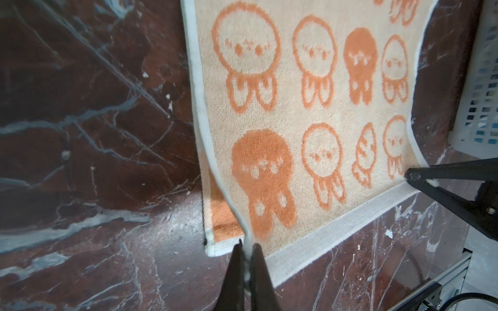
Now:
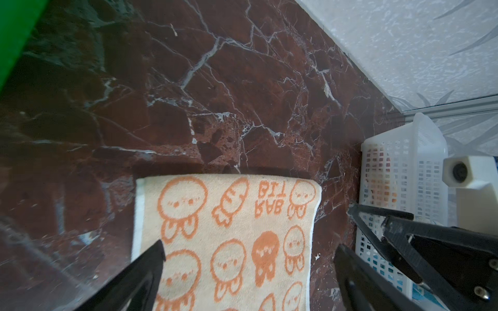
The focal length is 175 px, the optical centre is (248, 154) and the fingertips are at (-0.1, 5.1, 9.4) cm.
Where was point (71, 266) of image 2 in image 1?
[108, 49]
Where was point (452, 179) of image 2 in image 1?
out of view
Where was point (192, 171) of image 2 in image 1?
out of view
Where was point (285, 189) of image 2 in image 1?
out of view
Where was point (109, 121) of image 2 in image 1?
out of view
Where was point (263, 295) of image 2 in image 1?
[361, 119]
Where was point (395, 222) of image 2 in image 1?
out of view
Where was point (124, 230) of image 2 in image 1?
[169, 8]
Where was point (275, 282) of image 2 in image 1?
[373, 108]
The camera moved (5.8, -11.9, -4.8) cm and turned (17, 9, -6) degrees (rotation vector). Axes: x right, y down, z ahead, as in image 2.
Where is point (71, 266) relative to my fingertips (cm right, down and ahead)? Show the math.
In image 1: (108, 49)
Lens distortion: small
Corrected for the turn = (108, 49) rotated by (-17, -9, 6) degrees = (91, 87)
Parallax in y = 87 - 266 = -179 px
Pixels from centre = 87 - 154 = -67 px
Depth = (focal length * move down - pixels from centre * move ahead) / parallax = (175 * (-11.9) - (-67) * (-4.8)) / (-179) = (-2082.5 - 321.6) / (-179) = -2404.1 / (-179) = 13.4 cm
Right of the camera ~ -13.5 cm
Down from the camera ~ 8.0 cm
From the fingertips = (right, down, depth) - fingertips = (-13.5, 8.0, 13.4) - (-0.1, 5.1, 9.4) = (-13.4, 2.9, 4.0) cm
Is that point where the fingertips would close? no
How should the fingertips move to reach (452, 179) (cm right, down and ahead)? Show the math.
In image 1: out of view, so can't triangulate
Estimated depth ~ 19.5 cm
Right of the camera ~ 22.8 cm
Down from the camera ~ 2.6 cm
From the fingertips = (right, down, depth) - fingertips = (22.8, 2.6, 19.5) - (-0.1, 5.1, 9.4) = (22.9, -2.5, 10.1) cm
Is that point where the fingertips would close? no
